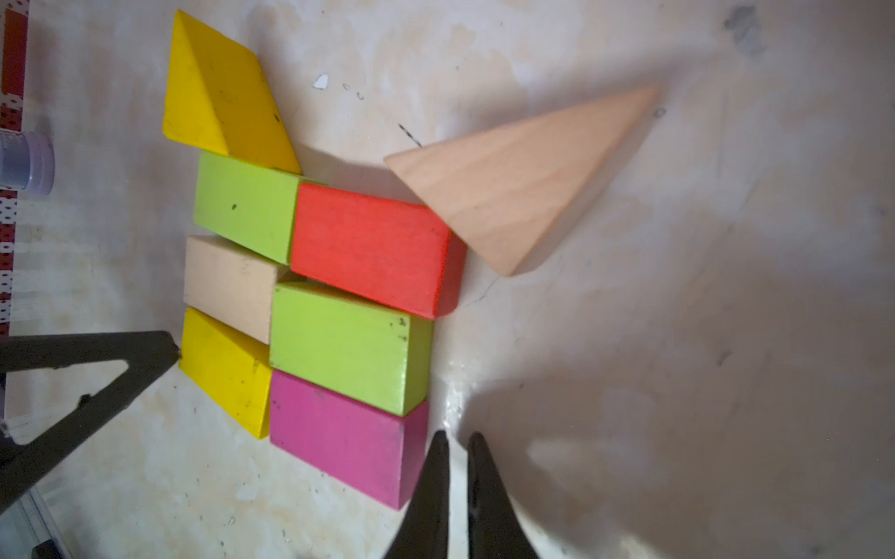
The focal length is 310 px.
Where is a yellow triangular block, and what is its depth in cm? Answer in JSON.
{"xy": [222, 115], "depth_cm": 10.5}
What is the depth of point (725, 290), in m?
0.07
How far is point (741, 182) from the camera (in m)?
0.07
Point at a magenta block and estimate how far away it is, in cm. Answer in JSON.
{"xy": [365, 445], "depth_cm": 10.2}
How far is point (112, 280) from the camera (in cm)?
20.4
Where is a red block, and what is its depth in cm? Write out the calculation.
Pixel: (371, 245)
Endpoints: (367, 298), (387, 199)
Apparent span = √((387 − 367)² + (298 − 199)²) = 101 px
Actual span ≈ 2.9 cm
Depth = focal length × actual span ÷ apparent span = 310 × 2.9 ÷ 101 = 8.9 cm
